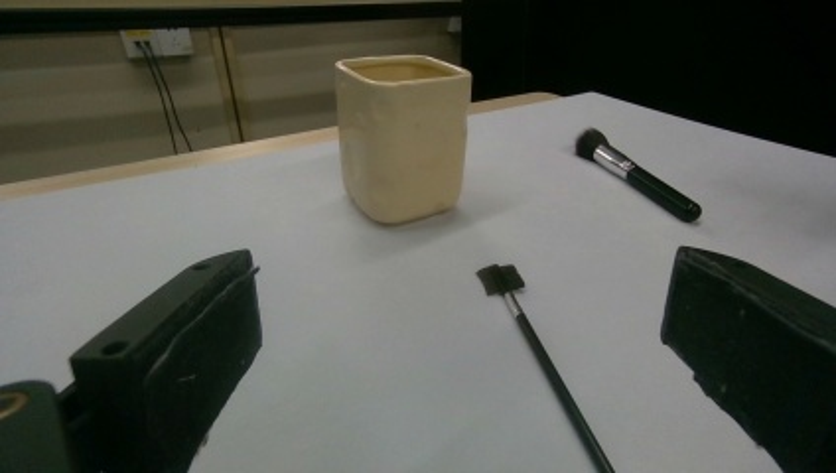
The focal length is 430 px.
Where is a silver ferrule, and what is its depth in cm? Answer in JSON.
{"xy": [616, 162], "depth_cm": 41.9}
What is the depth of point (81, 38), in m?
1.108
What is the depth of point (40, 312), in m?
0.244
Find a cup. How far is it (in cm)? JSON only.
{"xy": [401, 93], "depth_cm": 27.1}
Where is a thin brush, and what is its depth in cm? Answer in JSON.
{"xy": [499, 278], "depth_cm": 27.7}
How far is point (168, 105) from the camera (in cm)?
128.8
